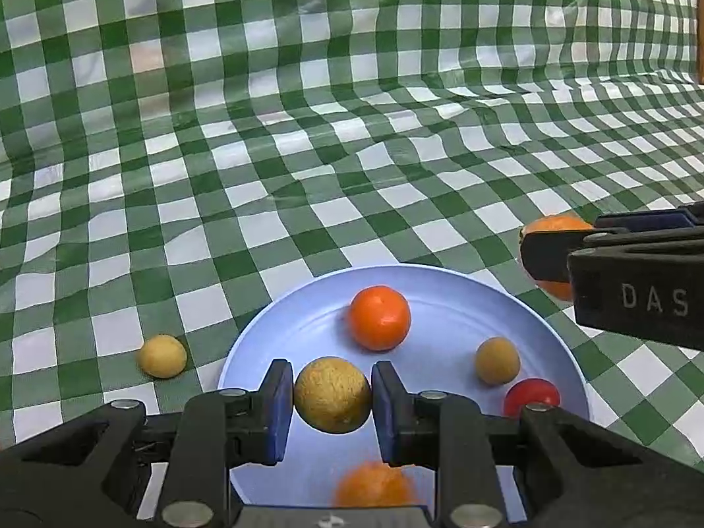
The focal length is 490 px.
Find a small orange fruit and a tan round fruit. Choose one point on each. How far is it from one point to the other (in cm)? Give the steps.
Small orange fruit: at (380, 316), depth ≈ 27.7 cm
Tan round fruit: at (331, 394), depth ≈ 13.7 cm
Offset across the image ≈ 2.7 cm
Depth offset = 27.7 - 13.7 = 14.0 cm
Distance = sqrt(offset across the image^2 + depth offset^2) = sqrt(2.7^2 + 14.0^2) = 14.3 cm
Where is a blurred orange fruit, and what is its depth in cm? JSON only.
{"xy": [372, 485], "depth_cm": 19.5}
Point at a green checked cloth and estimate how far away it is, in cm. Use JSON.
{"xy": [348, 110], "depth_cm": 51.6}
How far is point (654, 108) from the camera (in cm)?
61.8
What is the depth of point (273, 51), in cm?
49.6
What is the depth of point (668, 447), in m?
0.227
